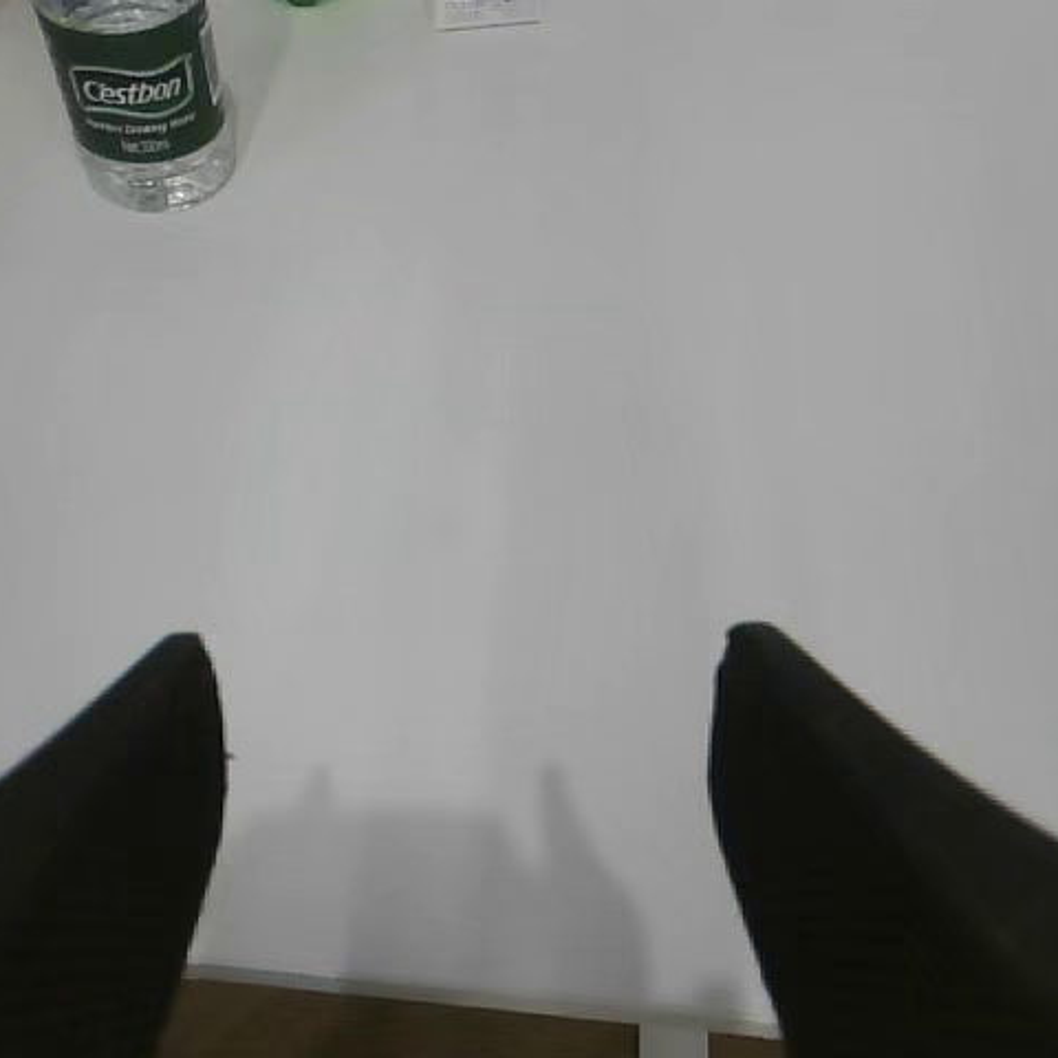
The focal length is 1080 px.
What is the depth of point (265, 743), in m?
0.285
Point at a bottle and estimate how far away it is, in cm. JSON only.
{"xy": [135, 60], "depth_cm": 36.8}
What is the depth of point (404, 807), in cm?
27.7
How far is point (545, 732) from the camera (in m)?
0.291
